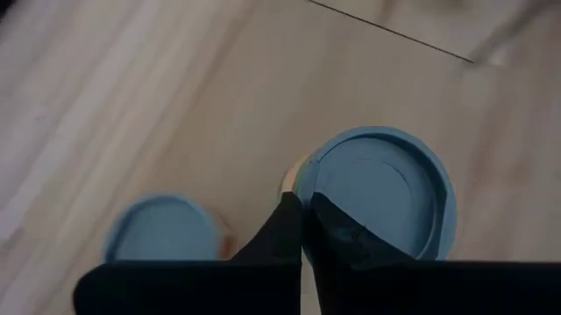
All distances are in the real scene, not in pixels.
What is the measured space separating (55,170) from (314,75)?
25.9cm

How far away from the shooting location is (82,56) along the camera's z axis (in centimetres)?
30.1

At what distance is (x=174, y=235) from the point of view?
158 mm

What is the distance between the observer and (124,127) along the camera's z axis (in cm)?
27.9

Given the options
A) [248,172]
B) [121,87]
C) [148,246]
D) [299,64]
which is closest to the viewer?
[148,246]

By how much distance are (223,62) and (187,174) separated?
13.6 cm

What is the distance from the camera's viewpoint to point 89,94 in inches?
11.40

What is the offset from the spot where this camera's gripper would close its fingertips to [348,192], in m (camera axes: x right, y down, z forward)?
(0.016, -0.006, 0.004)

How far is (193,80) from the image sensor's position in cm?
29.1

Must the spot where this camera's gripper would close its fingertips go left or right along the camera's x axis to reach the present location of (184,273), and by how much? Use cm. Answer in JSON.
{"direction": "left", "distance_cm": 2.2}

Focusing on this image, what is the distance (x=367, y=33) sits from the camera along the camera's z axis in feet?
0.813

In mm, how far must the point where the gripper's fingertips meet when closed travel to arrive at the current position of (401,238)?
39

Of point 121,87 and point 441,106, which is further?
point 121,87

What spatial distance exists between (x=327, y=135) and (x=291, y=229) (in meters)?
0.160

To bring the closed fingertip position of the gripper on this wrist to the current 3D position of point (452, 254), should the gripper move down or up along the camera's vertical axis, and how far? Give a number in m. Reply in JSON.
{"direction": "down", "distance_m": 0.063}

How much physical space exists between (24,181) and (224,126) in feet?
0.679

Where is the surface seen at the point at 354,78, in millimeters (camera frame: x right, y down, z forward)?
(60, -69, 238)

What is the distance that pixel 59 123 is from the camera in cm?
28.1

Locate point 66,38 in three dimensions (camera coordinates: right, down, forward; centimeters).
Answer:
(-23.7, -13.4, 30.7)

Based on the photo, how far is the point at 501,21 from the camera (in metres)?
0.306

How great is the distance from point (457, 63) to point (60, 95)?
38.2 centimetres

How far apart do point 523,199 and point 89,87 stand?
437 millimetres

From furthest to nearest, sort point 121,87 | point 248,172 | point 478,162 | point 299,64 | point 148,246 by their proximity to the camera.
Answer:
point 121,87, point 478,162, point 299,64, point 248,172, point 148,246

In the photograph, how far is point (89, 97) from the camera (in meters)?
0.288

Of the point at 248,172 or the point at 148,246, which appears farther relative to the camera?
the point at 248,172

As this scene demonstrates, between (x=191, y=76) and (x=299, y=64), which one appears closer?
(x=299, y=64)

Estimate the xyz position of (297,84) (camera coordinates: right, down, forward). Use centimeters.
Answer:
(1.2, -6.4, 23.7)
